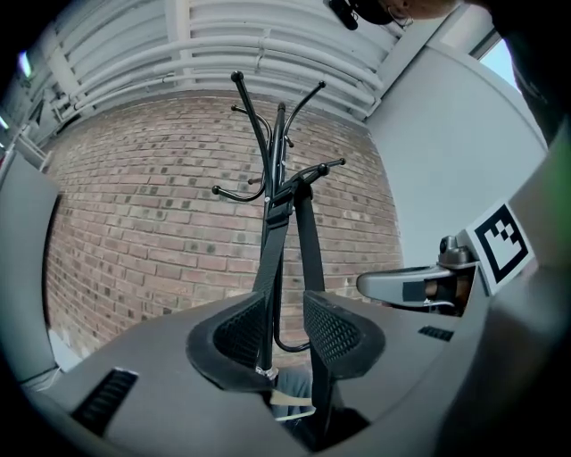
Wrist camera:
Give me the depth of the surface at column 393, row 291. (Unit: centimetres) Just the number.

10.5

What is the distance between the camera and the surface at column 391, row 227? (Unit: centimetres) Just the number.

78.2

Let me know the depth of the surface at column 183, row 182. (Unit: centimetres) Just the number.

53.0

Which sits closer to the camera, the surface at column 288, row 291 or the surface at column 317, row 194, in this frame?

surface at column 288, row 291

